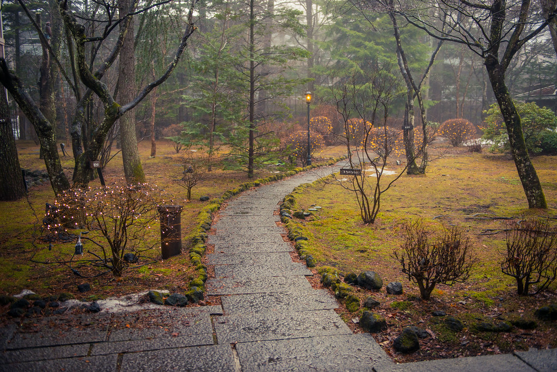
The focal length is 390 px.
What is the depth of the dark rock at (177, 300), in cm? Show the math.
Edge pixels: (164, 300), (187, 303)
Physical size ≈ 27.4 cm
Apparent size = √((187 − 164)² + (303 − 300)²) = 23 px
Depth = focal length × physical size ÷ apparent size = 390 × 27.4 ÷ 23 = 464.6 cm
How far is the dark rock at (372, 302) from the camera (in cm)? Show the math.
Edge pixels: (365, 298), (378, 305)
Physical size ≈ 17.2 cm
Apparent size = √((378 − 365)² + (305 − 298)²) = 15 px
Depth = focal length × physical size ÷ apparent size = 390 × 17.2 ÷ 15 = 447.2 cm
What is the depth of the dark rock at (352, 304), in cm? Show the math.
Edge pixels: (352, 294), (352, 312)
Physical size ≈ 20.8 cm
Apparent size = 312 − 294 = 18 px
Depth = focal length × physical size ÷ apparent size = 390 × 20.8 ÷ 18 = 450.7 cm
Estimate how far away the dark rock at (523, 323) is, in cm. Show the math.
Edge pixels: (511, 323), (536, 325)
Physical size ≈ 25.8 cm
Apparent size = √((536 − 511)² + (325 − 323)²) = 25 px
Depth = focal length × physical size ÷ apparent size = 390 × 25.8 ÷ 25 = 402.5 cm
